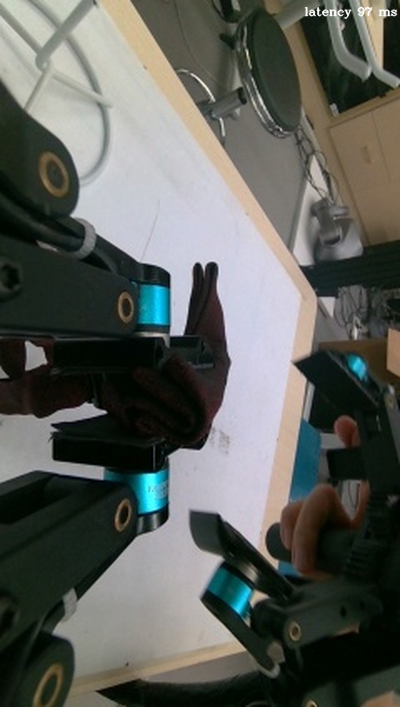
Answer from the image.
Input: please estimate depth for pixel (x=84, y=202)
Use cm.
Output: It's 28.8 cm away.
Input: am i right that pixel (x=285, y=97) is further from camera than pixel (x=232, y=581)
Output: yes
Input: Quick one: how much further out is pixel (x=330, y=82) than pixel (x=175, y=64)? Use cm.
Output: Estimated 82.2 cm.
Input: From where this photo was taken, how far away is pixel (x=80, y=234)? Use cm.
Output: I'd say 6.5 cm.
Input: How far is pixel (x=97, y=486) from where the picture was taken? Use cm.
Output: 7.1 cm from the camera.
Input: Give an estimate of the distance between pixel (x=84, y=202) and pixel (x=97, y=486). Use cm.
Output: Just about 27.2 cm.
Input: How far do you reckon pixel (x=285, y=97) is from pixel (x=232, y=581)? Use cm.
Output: About 125.5 cm, straight-line.
